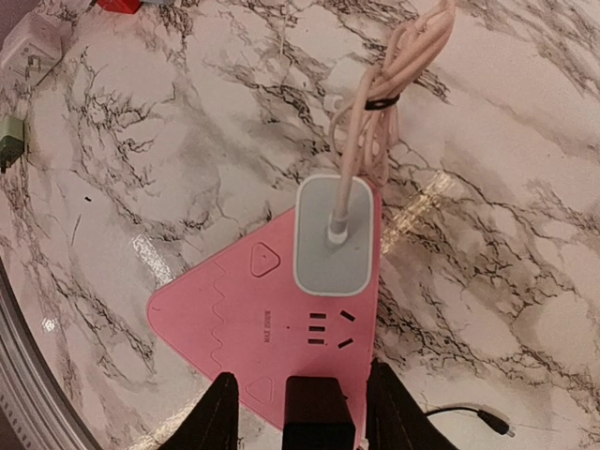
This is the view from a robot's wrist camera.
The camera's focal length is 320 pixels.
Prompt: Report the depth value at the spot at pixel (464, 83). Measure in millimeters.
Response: 180 mm.

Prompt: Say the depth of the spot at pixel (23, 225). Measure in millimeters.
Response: 244 mm.

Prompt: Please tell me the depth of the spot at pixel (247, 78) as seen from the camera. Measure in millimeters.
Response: 210 mm.

